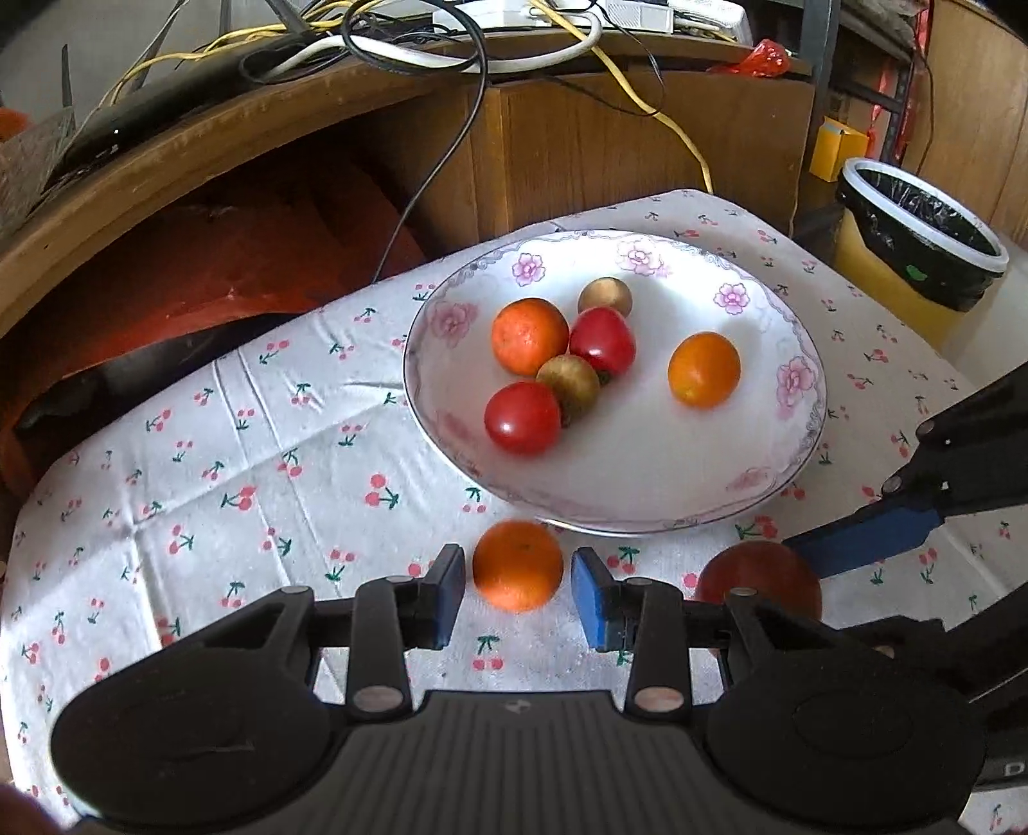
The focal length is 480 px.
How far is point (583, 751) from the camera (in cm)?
4.7
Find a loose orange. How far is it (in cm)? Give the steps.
Pixel: (517, 566)
Edge pixels: (518, 519), (518, 613)
Size in pixels = 613 - 519 = 94 px
Real size ≈ 3.1 cm
Distance = focal length × real size / size in pixels = 480 × 3.1 / 94 = 15.8 cm
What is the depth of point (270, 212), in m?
0.267
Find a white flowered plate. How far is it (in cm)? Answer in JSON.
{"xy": [642, 456], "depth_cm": 18.8}
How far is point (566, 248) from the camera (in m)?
0.246
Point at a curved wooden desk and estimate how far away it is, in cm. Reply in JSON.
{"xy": [578, 148], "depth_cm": 27.5}
